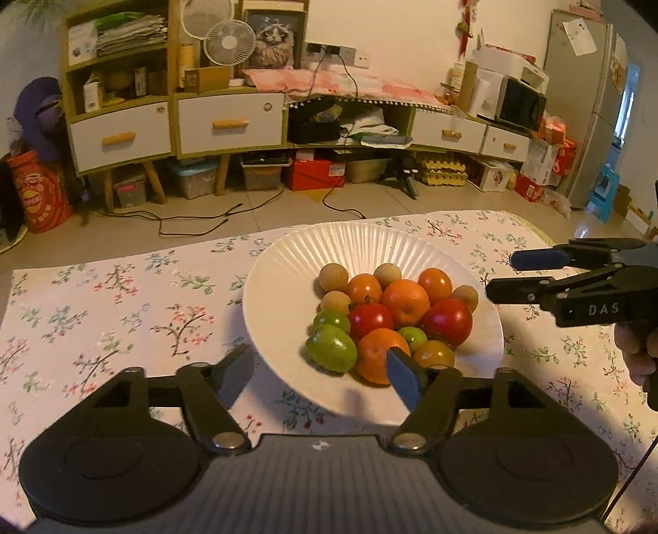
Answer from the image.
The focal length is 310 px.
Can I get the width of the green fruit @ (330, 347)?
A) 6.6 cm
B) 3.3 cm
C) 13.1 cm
B) 3.3 cm
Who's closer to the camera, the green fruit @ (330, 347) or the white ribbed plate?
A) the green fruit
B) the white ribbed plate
A) the green fruit
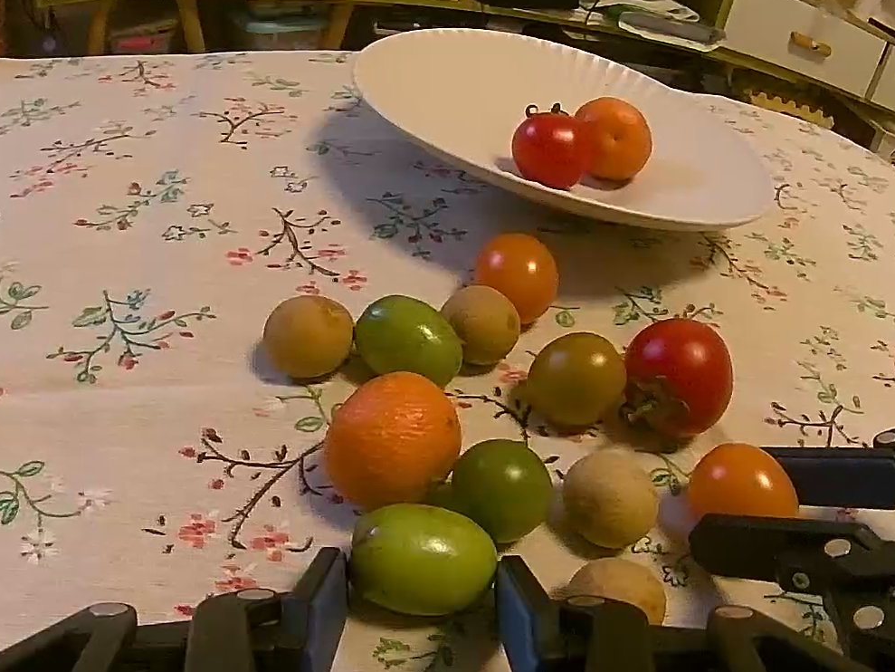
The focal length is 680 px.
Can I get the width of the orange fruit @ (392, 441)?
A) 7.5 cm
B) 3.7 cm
B) 3.7 cm
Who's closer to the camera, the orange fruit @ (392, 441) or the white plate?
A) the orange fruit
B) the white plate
A) the orange fruit
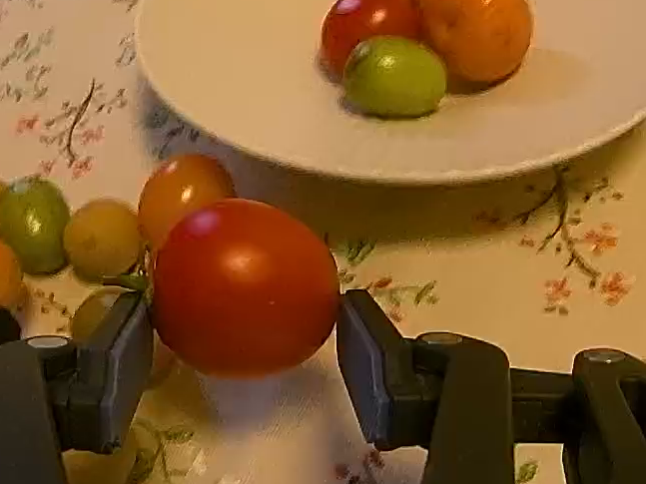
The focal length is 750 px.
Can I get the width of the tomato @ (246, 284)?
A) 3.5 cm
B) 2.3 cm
A) 3.5 cm
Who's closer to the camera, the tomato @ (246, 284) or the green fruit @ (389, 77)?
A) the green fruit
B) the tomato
B) the tomato
